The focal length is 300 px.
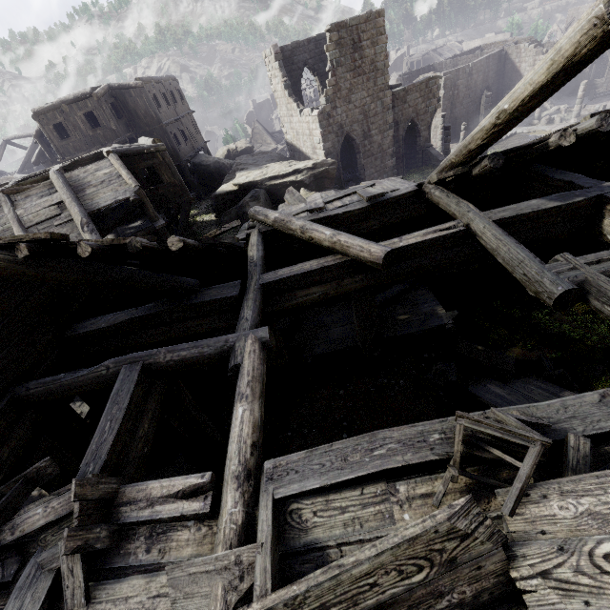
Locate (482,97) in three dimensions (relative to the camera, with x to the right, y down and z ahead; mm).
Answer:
(21473, -25042, 36844)

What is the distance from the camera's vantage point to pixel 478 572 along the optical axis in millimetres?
2031

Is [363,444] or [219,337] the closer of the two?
[363,444]

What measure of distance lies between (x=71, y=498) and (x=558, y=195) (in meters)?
8.63

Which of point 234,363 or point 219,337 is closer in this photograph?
point 234,363

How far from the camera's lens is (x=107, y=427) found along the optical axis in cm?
424

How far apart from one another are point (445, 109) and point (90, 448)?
4140cm

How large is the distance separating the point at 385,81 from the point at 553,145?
1948cm

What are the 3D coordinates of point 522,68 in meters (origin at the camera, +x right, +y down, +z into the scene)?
(24.05, -26.16, 33.69)

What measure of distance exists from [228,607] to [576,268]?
5.63 m

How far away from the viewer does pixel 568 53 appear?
10.8 feet

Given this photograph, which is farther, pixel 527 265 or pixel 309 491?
pixel 527 265

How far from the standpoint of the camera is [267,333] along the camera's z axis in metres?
4.89

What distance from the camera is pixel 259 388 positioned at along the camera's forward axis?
418 cm

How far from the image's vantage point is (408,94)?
76.0 feet

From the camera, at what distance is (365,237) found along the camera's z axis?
864 centimetres

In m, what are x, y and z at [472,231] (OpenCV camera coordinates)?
(3.28, -1.45, 5.98)

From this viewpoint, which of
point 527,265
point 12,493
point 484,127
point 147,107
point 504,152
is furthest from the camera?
point 147,107

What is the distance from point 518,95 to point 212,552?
6.53m

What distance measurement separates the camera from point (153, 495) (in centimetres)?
333

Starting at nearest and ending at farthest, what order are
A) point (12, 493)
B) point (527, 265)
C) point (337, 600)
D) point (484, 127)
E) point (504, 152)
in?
point (337, 600)
point (12, 493)
point (527, 265)
point (484, 127)
point (504, 152)

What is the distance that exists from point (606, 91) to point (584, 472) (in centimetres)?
5382

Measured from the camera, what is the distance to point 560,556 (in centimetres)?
190
